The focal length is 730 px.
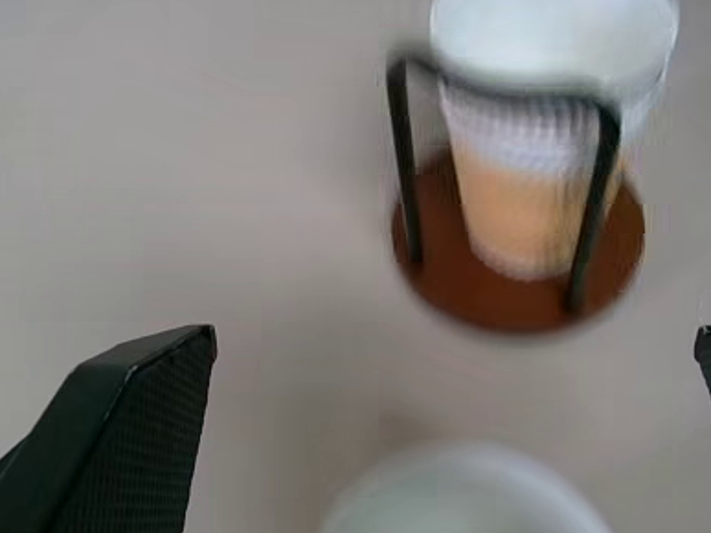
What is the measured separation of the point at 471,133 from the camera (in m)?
0.232

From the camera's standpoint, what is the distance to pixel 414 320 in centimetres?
29.9

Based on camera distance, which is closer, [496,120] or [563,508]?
[563,508]

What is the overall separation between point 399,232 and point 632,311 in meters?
0.103

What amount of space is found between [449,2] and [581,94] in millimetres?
50

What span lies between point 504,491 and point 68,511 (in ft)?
0.476

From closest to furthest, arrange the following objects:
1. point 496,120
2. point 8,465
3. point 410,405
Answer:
point 8,465, point 496,120, point 410,405

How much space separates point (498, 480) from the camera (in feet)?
0.597

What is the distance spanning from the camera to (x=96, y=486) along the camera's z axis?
0.065 meters

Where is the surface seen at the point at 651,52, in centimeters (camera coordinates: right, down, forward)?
(8.4, -6.1, 20.5)

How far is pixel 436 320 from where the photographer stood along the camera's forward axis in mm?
298

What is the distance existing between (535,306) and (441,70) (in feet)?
0.377

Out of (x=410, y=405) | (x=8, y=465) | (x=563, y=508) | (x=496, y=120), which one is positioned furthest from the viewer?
(x=410, y=405)

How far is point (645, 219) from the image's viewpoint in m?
0.307

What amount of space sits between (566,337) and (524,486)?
0.391 feet

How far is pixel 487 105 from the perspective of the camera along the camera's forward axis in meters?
0.212

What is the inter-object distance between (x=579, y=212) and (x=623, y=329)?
6.2 cm

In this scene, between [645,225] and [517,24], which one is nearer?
[517,24]

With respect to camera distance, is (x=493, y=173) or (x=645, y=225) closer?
(x=493, y=173)

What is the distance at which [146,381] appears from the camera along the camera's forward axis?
0.078m

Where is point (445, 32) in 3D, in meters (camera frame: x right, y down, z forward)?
(0.027, -0.069, 0.216)

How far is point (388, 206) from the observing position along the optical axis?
0.330 metres

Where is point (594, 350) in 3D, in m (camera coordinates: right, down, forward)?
(0.094, 0.033, 0.281)
